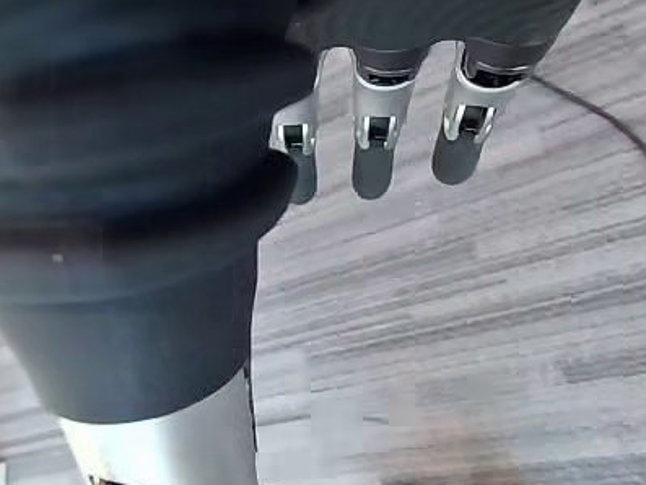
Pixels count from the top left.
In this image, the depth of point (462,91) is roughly 147 millimetres.
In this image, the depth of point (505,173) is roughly 655 millimetres.
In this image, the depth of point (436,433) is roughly 577 millimetres.
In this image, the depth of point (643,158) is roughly 594 millimetres.
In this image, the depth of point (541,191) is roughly 628 millimetres.
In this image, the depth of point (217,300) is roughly 63 millimetres.
